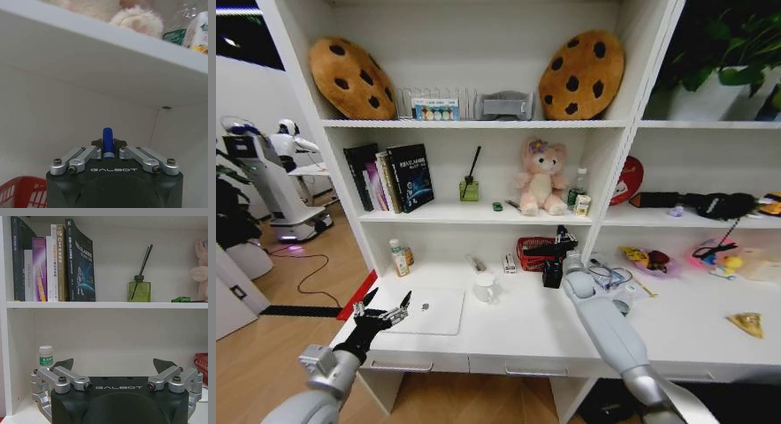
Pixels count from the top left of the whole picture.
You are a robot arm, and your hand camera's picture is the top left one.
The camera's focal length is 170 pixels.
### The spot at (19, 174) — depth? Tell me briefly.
About 35.4 cm.

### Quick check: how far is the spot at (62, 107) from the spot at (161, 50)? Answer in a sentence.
They're about 27.4 cm apart.

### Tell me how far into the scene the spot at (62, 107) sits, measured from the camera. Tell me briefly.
Depth: 38.0 cm.

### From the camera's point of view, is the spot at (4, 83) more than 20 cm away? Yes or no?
yes

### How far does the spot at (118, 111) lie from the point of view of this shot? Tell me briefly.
About 39.4 cm from the camera.

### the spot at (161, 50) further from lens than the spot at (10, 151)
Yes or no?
no

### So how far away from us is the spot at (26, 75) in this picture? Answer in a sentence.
It's 37.0 cm away.

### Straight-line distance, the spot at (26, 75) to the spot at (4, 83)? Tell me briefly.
Straight line: 5.2 cm.

